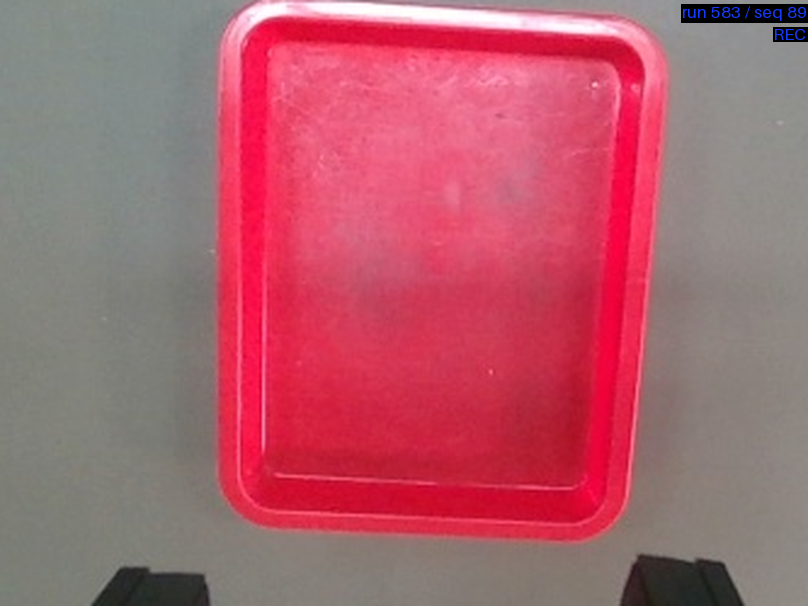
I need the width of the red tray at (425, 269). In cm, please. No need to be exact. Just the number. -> 27
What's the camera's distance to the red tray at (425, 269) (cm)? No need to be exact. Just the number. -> 60
